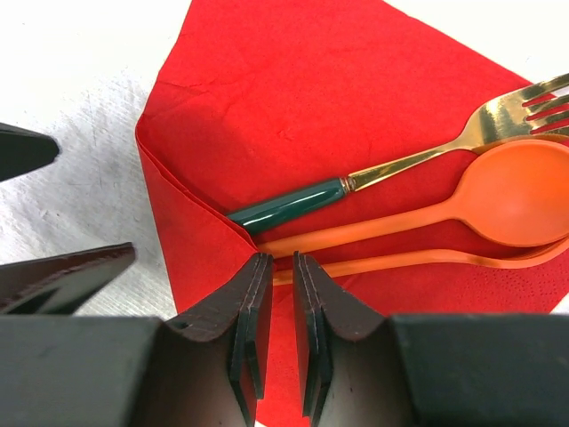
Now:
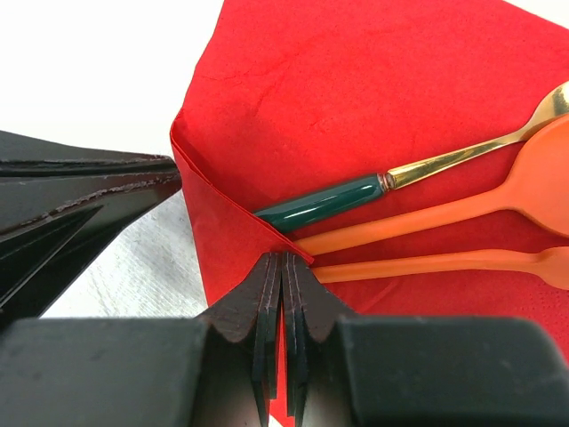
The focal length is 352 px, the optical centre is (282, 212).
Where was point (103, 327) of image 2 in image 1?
on the gripper
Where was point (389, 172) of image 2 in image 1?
[350, 175]
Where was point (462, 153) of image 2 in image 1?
[411, 159]
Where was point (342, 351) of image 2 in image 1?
on the gripper
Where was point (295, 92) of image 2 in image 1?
[261, 101]
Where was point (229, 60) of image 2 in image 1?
[195, 68]
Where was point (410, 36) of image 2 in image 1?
[365, 56]
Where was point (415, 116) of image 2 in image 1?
[371, 127]
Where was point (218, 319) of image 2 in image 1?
on the gripper
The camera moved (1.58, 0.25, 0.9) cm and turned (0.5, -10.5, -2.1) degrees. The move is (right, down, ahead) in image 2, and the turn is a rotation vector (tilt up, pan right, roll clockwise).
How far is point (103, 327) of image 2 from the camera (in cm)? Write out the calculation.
In image 1: it moves with the camera, so can't triangulate
Depth by eye: about 3.3 cm
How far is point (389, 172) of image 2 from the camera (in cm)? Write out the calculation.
In image 1: (350, 175)
Lens distortion: small
Without the rotation = (350, 175) rotated by (-0.5, 10.5, 2.1) degrees = (421, 180)
Disparity in x = 421 - 389 = 32 px
Pixels from centre = 421 - 282 = 139 px
Depth = (focal length * move right - pixels from centre * move ahead) / disparity = (352 * 1.58 - 139 * 0.9) / 32 = (556.16 - 125.1) / 32 = 431.06 / 32 = 13.5 cm
